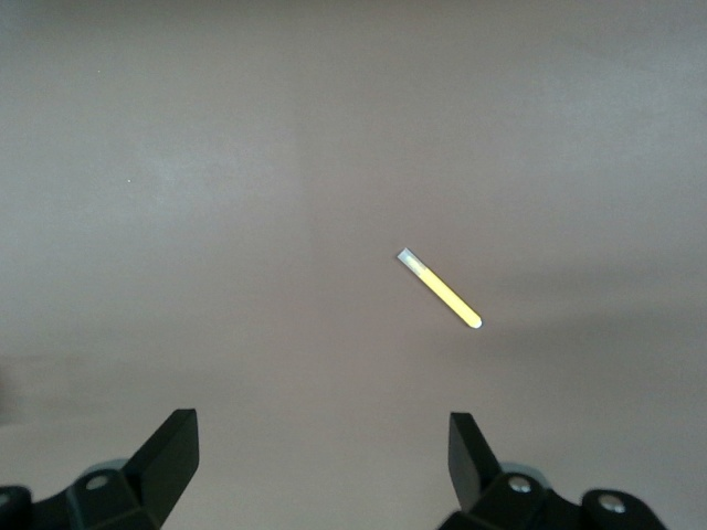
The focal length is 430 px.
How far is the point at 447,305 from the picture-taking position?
53.0cm

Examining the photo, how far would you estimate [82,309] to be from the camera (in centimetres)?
55.7

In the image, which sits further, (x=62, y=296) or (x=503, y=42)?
(x=62, y=296)

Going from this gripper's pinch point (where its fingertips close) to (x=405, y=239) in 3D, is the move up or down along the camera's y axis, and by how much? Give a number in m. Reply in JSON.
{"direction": "up", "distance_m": 0.093}

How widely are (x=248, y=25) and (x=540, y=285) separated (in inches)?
18.34

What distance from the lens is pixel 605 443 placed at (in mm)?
545

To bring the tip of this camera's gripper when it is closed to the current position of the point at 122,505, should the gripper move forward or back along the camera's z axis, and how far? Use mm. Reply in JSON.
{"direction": "back", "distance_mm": 65}

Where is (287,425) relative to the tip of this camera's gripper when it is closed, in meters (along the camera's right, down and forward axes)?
(-0.080, 0.151, 0.400)

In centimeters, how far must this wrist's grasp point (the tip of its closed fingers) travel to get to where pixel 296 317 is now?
38.4

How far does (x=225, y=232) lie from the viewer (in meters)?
0.532

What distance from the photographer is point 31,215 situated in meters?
0.542

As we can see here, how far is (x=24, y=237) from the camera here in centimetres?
54.7

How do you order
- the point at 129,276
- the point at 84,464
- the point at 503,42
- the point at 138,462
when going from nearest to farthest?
1. the point at 138,462
2. the point at 503,42
3. the point at 129,276
4. the point at 84,464

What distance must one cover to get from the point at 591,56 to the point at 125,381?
27.66 inches

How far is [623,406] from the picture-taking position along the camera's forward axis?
21.12 inches

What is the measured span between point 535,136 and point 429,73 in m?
0.144

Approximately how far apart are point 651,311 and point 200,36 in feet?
2.083

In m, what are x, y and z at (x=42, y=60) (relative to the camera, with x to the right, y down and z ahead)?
(-0.380, -0.250, 0.513)

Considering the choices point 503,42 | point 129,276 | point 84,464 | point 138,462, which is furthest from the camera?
point 84,464

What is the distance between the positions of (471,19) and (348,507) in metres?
0.631

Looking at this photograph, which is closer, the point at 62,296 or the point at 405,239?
the point at 405,239

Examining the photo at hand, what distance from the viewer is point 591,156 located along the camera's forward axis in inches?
19.52

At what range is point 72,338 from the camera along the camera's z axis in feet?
1.849

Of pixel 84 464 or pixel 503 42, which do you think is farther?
pixel 84 464

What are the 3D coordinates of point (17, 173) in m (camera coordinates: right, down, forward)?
(-0.428, -0.117, 0.535)

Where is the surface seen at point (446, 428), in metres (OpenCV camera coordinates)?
(0.118, 0.211, 0.553)

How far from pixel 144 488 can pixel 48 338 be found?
1.890 ft
